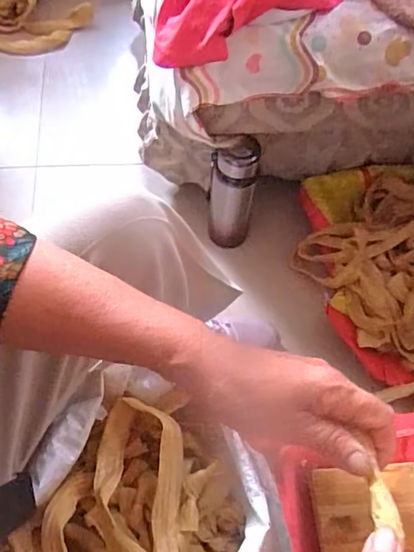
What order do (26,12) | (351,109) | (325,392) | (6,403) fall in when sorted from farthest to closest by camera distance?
(26,12) → (351,109) → (6,403) → (325,392)

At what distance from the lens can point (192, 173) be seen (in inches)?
37.74

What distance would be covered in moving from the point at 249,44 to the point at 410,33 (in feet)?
0.651

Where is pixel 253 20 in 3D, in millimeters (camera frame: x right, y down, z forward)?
(54, -295, 638)

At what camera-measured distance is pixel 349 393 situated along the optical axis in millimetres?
312

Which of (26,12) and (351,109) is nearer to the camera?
(351,109)

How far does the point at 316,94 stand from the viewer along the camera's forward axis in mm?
690

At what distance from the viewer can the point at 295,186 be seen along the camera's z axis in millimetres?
1021

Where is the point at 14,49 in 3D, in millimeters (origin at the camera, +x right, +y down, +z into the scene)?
(-434, -504, 1217)

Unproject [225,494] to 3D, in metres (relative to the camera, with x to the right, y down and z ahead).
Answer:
(0.018, 0.222, 0.515)

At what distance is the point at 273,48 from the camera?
2.134 ft

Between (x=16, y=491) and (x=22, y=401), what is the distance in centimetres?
7.3

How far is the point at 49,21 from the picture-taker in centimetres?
122.1

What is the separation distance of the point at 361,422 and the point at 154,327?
5.39 inches

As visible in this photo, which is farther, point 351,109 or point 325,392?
point 351,109

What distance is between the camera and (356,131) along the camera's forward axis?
2.939ft

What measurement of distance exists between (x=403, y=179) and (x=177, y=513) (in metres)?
0.728

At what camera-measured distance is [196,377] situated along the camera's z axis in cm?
31.3

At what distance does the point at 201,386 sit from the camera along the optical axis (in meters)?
0.313

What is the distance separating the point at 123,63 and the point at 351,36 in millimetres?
714

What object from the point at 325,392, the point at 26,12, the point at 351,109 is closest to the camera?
the point at 325,392

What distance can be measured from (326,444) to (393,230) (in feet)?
2.171
